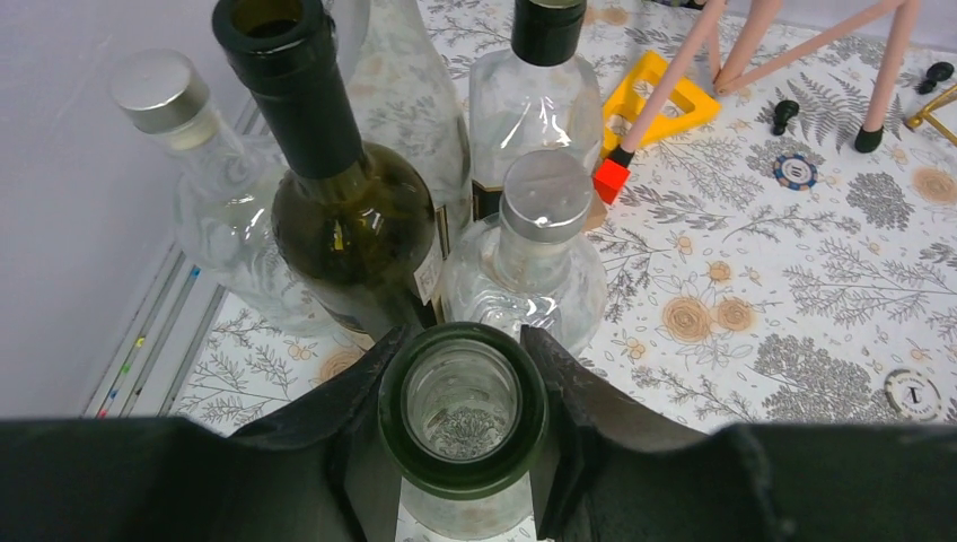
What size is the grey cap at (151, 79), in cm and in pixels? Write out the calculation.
Physical size ≈ 3.4 cm
Edge pixels: (134, 53), (180, 124)
Size in pixels = √((180 − 134)² + (124 − 53)²) = 85 px
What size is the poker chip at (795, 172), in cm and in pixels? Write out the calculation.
Physical size ≈ 4.0 cm
Edge pixels: (774, 172), (816, 172)
Size in pixels = 816 − 774 = 42 px
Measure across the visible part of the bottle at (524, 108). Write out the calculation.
Physical size ≈ 6.5 cm
Edge pixels: (470, 111), (600, 105)
Size in pixels = √((600 − 470)² + (111 − 105)²) = 130 px
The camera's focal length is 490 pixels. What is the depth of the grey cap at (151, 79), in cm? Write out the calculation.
Depth = focal length × physical size ÷ size in pixels = 490 × 3.4 ÷ 85 = 19.6 cm
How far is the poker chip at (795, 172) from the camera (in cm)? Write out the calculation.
Depth = focal length × physical size ÷ size in pixels = 490 × 4.0 ÷ 42 = 46.7 cm
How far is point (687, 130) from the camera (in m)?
0.472
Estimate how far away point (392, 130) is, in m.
0.240
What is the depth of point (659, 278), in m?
0.412
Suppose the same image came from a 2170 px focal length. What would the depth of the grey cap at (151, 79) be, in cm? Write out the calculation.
Depth = focal length × physical size ÷ size in pixels = 2170 × 3.4 ÷ 85 = 86.8 cm
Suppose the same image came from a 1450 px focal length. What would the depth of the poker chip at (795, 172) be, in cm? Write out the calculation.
Depth = focal length × physical size ÷ size in pixels = 1450 × 4.0 ÷ 42 = 138.1 cm
